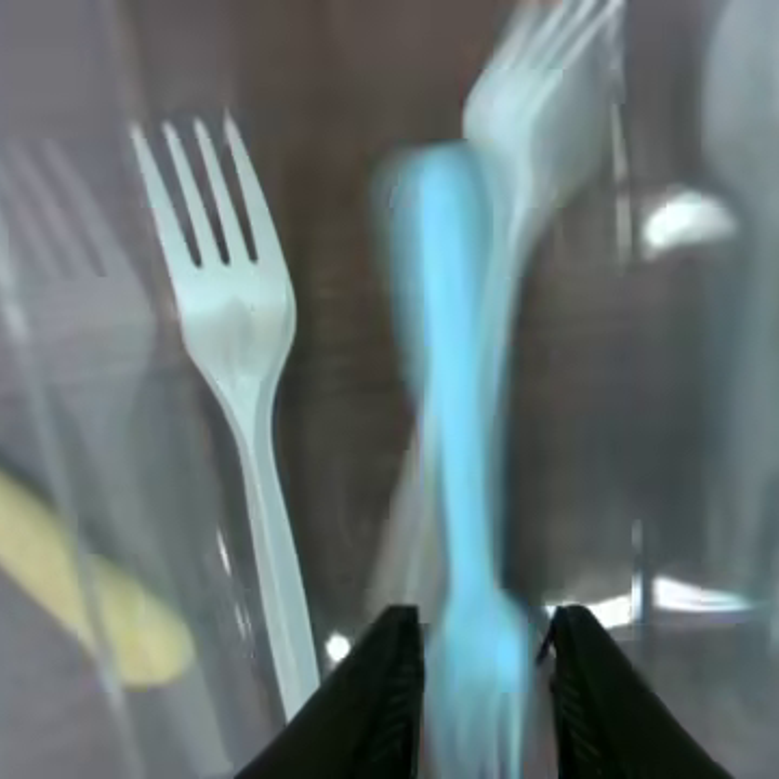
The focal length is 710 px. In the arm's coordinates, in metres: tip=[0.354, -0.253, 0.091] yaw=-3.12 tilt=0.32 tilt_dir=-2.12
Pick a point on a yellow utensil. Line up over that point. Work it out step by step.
Yellow utensil: at (7, 531)
Spot straight below the gripper: (429, 449)
Gap right in the picture: about -0.108 m
Gap up in the picture: about -0.020 m
Picture right, in the arm's axes = (cos(yaw), sin(yaw)) = (cos(-3.12), sin(-3.12)) = (-1.000, -0.022)
Picture up, in the arm's axes = (-sin(yaw), cos(yaw)) = (0.022, -1.000)
Move = gap right * picture right + gap up * picture up = -0.108 * (-1.000, -0.022) + (-0.020) * (0.022, -1.000) = (0.108, 0.022) m
Goal = tip + move = (0.354, -0.253) + (0.108, 0.022) = (0.462, -0.231) m
Length of the move = sqrt(0.108^2 + 0.022^2) = 0.110 m
Already lined up (within 0.02 m)? 0.110 >= 0.02, so no
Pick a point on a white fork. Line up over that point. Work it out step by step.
White fork: at (230, 347)
Spot straight below the gripper: (429, 449)
Gap right in the picture: about -0.050 m
Gap up in the picture: about 0.028 m
Picture right, in the arm's axes = (cos(yaw), sin(yaw)) = (cos(-3.12), sin(-3.12)) = (-1.000, -0.022)
Picture up, in the arm's axes = (-sin(yaw), cos(yaw)) = (0.022, -1.000)
Move = gap right * picture right + gap up * picture up = -0.050 * (-1.000, -0.022) + 0.028 * (0.022, -1.000) = (0.051, -0.027) m
Goal = tip + move = (0.354, -0.253) + (0.051, -0.027) = (0.405, -0.280) m
Length of the move = sqrt(0.051^2 + (-0.027)^2) = 0.058 m
Already lined up (within 0.02 m)? 0.058 >= 0.02, so no
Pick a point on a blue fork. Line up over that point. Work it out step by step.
Blue fork: at (446, 368)
Spot straight below the gripper: (429, 449)
Gap right in the picture: about 0.004 m
Gap up in the picture: about 0.022 m
Picture right, in the arm's axes = (cos(yaw), sin(yaw)) = (cos(-3.12), sin(-3.12)) = (-1.000, -0.022)
Picture up, in the arm's axes = (-sin(yaw), cos(yaw)) = (0.022, -1.000)
Move = gap right * picture right + gap up * picture up = 0.004 * (-1.000, -0.022) + 0.022 * (0.022, -1.000) = (-0.004, -0.022) m
Goal = tip + move = (0.354, -0.253) + (-0.004, -0.022) = (0.350, -0.275) m
Length of the move = sqrt((-0.004)^2 + (-0.022)^2) = 0.022 m
Already lined up (within 0.02 m)? 0.022 >= 0.02, so no
